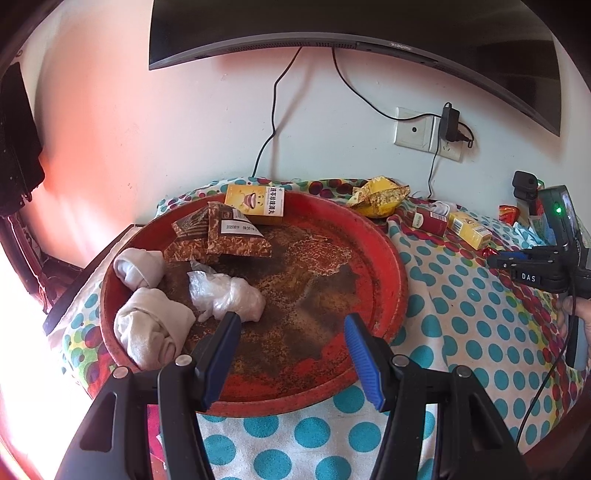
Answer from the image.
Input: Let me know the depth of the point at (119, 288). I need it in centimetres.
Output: It's roughly 18.9 centimetres from the lens.
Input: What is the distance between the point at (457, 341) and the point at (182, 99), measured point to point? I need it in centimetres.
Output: Roughly 66.6 centimetres in a straight line.
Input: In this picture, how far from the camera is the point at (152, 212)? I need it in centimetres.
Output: Somewhere near 61.3 centimetres.
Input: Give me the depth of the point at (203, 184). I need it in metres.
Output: Depth: 0.532 metres.
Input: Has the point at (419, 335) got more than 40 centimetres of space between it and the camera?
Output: No.
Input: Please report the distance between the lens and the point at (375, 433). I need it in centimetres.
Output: The camera is 11.6 centimetres from the point at (375, 433).
